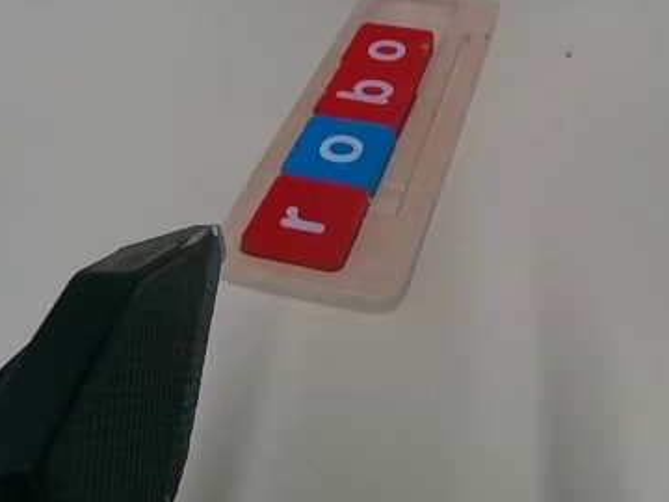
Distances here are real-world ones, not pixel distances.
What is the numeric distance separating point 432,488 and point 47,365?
0.457ft

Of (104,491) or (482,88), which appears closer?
(104,491)

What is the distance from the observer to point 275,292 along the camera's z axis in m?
0.235

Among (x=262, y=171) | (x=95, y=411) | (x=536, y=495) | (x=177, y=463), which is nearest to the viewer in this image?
(x=95, y=411)

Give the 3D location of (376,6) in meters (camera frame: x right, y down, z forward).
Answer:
(0.020, -0.117, 0.339)

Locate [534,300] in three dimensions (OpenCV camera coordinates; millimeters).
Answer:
(61, 15, 221)

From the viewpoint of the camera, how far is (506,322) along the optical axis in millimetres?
217

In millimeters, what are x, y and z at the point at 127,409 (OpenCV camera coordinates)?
(-20, 15, 75)

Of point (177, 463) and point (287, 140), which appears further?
point (287, 140)

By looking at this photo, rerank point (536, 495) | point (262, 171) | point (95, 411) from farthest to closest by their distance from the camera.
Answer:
point (262, 171)
point (536, 495)
point (95, 411)

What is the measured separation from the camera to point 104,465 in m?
0.071

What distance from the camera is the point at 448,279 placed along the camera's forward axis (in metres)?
0.230

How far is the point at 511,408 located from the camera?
0.657 ft

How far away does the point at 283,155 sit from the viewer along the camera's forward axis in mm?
277

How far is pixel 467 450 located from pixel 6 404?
5.82 inches

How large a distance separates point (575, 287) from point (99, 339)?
0.586 feet

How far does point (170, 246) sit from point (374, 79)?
209mm

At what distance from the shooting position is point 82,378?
0.223 ft

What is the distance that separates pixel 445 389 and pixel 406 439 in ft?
0.060

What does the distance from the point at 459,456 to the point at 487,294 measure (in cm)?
5.3

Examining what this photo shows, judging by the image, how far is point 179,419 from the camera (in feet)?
0.293

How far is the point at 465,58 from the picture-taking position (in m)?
0.305

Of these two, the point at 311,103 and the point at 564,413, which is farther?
the point at 311,103
